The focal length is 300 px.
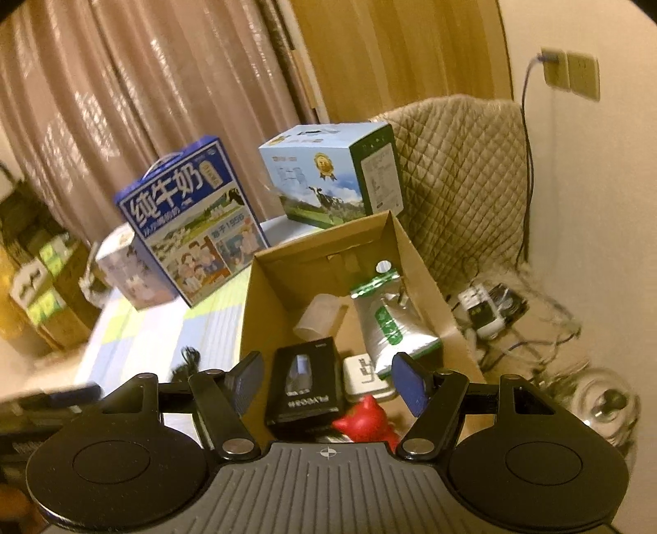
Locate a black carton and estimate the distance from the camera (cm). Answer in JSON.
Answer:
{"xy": [304, 386], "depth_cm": 33.0}

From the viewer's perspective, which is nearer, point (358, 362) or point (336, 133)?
point (358, 362)

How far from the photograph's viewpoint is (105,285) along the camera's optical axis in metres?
1.142

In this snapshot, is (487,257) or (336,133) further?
(487,257)

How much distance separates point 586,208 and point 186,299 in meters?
0.898

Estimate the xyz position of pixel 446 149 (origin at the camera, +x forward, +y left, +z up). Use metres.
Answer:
(0.629, -0.278, 0.315)

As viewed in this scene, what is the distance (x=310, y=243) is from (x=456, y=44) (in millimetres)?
602

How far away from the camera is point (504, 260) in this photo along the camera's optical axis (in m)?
0.805

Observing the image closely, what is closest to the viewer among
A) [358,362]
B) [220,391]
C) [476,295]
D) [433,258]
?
[220,391]

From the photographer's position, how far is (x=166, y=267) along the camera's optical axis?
54.0cm

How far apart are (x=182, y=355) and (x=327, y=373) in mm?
296

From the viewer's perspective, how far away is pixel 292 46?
1061 mm

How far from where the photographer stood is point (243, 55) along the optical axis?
3.587ft

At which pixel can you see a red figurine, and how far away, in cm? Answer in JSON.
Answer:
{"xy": [366, 419], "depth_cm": 28.2}

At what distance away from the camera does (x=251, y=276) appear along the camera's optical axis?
0.406 metres

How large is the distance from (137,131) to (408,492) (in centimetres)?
170.1

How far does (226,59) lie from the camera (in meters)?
1.082

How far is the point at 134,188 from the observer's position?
0.446 meters

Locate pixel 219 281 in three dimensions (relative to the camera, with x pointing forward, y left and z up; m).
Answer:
(0.626, 0.228, 0.008)
